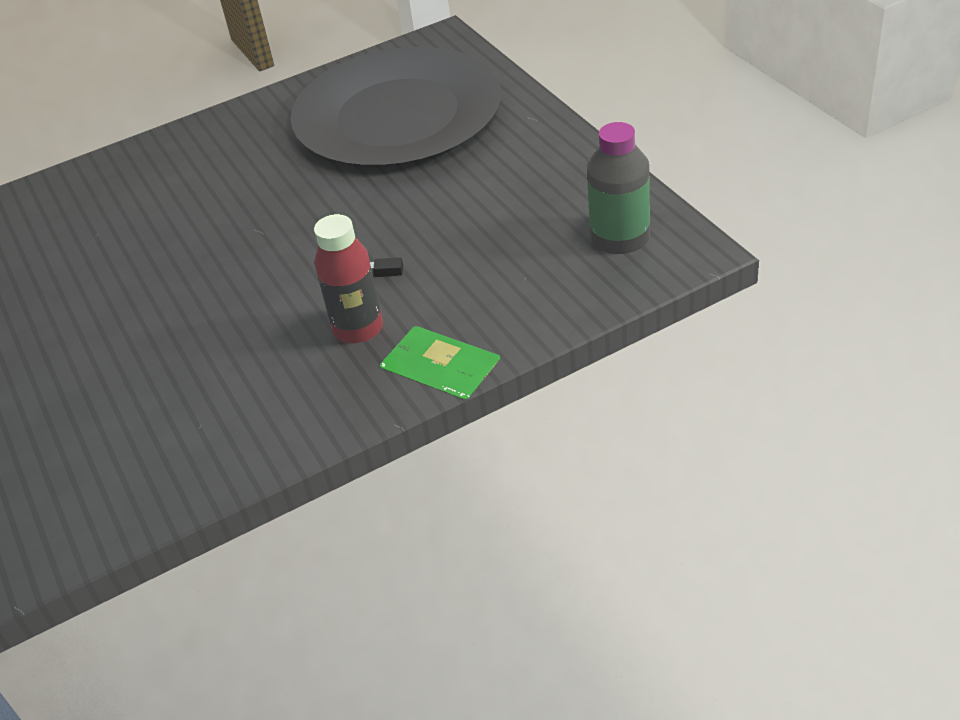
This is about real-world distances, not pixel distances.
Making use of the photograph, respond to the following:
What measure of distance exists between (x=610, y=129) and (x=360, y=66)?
40.9cm

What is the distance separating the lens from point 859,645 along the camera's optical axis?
1.76 metres

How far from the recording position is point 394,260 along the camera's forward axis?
1.05 m

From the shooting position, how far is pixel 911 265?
2.33 meters

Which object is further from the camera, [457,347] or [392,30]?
[392,30]

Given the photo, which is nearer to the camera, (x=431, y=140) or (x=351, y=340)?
(x=351, y=340)

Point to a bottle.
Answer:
(346, 281)

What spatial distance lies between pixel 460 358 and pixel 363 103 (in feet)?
1.34

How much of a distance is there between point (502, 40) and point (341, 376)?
233.5 cm

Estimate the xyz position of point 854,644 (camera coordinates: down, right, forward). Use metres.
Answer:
(0.425, 0.559, 1.759)

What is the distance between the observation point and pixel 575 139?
1.17 metres

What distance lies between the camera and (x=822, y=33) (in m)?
2.63

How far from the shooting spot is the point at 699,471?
6.638 ft

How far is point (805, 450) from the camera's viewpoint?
2031mm

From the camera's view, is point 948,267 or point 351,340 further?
point 948,267

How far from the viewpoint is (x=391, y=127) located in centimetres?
120.9

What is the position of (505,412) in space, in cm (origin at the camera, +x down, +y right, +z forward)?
(9.7, 4.7, 217.0)

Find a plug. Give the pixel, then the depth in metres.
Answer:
(387, 267), 1.040 metres

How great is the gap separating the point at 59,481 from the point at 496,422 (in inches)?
50.84
